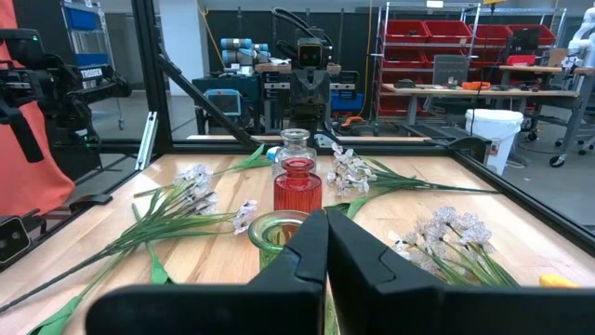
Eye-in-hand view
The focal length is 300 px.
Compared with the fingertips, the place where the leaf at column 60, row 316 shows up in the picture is lower.
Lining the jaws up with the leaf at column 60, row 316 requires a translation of 9 inches left and 7 inches down.
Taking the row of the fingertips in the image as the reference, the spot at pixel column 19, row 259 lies below it.
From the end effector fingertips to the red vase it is 8 inches.
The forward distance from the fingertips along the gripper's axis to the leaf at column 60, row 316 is 4 inches.
